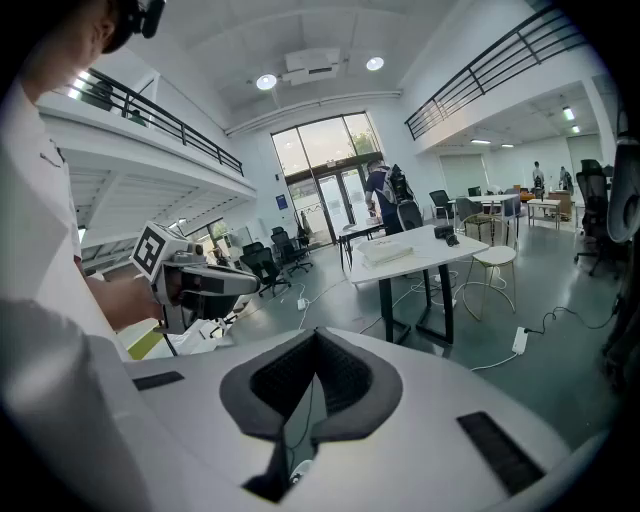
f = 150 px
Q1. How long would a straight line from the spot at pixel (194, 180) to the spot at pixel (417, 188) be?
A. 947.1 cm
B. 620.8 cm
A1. B.

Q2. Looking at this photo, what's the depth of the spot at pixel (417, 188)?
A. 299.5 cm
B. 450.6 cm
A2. B.

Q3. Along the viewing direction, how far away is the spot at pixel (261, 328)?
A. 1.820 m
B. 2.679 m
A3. A.

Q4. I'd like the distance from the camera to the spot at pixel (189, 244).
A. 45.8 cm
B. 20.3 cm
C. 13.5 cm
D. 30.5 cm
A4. B.

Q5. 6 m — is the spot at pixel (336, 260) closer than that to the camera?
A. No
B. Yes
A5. B.

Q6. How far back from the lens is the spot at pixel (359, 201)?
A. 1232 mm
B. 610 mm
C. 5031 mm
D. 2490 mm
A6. C.

